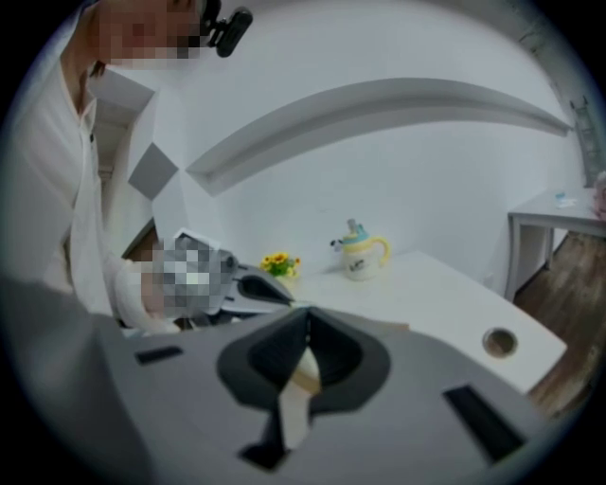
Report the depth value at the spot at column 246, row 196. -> That's 673 millimeters.
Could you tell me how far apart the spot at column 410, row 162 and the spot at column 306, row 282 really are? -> Approximately 709 millimeters.
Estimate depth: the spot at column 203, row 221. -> About 628 millimeters.
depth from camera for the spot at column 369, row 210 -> 575 millimeters.
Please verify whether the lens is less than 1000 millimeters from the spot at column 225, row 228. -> Yes
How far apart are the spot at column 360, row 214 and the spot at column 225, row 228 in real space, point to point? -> It's about 696 millimeters.
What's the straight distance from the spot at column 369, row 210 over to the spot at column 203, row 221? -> Around 795 millimeters.
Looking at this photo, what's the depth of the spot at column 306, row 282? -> I'd say 621 millimeters.
